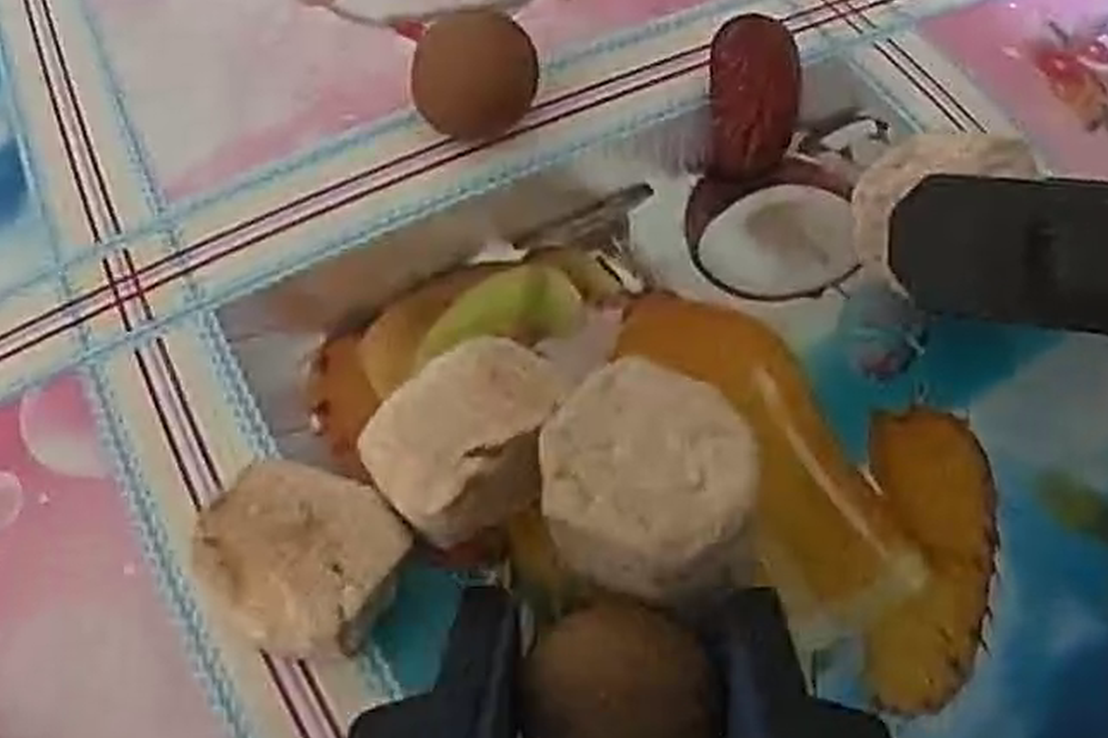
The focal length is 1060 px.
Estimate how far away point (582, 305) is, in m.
0.157
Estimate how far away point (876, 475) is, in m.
0.144
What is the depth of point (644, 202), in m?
0.169
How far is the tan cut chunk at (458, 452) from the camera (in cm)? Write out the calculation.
Physical size ≈ 2.5 cm
Edges: (399, 512), (548, 363)
Size in pixels = √((548 - 399)² + (512 - 363)²) = 211 px
Depth = focal length × physical size / size in pixels = 1060 × 2.5 / 211 = 12.6 cm
